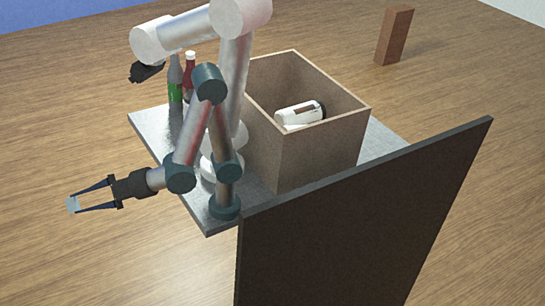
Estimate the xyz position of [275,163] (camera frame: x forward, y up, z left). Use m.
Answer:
(1.270, -0.030, -0.008)

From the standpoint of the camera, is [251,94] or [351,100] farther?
[251,94]

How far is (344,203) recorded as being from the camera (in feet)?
3.659

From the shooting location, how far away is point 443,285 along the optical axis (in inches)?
90.21

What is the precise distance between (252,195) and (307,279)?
0.909ft

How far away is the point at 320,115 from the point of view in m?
1.404

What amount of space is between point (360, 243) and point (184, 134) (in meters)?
0.615

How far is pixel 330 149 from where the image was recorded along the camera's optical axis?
1.333 meters

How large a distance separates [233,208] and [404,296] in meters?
0.950

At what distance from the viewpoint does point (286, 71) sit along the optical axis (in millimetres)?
1604

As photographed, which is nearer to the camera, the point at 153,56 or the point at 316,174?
the point at 153,56

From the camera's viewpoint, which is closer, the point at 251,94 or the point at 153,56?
the point at 153,56

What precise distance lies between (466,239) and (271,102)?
1537 millimetres

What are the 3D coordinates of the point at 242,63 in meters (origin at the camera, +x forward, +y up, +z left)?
(1.106, 0.217, 0.073)

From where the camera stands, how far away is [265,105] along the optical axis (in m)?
1.645

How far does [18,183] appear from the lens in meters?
2.557

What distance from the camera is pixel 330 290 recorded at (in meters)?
1.378
